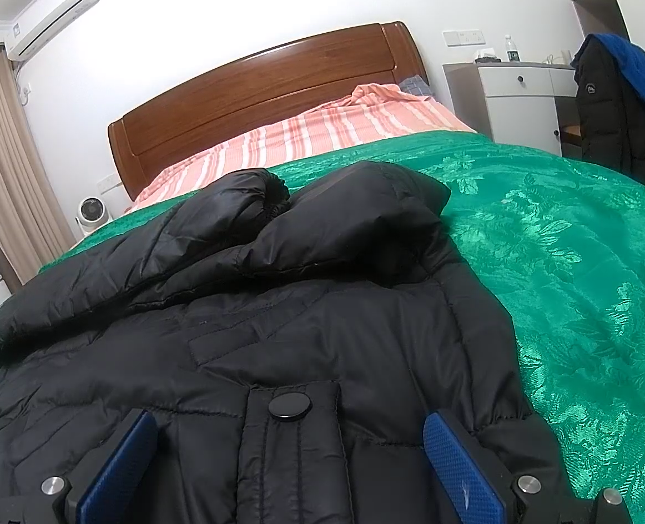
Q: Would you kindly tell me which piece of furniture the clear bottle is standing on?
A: The clear bottle is standing on the white bedside cabinet.
Q: Can you tell how far the snap button located at (x=290, y=407) is from the camera?
A: ~10.5 cm
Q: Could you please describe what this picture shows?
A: A gripper with blue pads is in front of a black padded garment on a bed with a shiny green cover, in a bedroom with a wooden headboard and a white bedside cabinet.
Q: Can you tell me which is farther away, the white nightstand located at (x=523, y=96) or the surface at (x=294, y=487)?
A: the white nightstand located at (x=523, y=96)
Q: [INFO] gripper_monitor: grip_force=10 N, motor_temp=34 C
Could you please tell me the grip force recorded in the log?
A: 10 N
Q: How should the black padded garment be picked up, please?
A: Gently pinch a thick fold and lift slowly.
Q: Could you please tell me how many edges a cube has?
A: A cube has twelve edges.
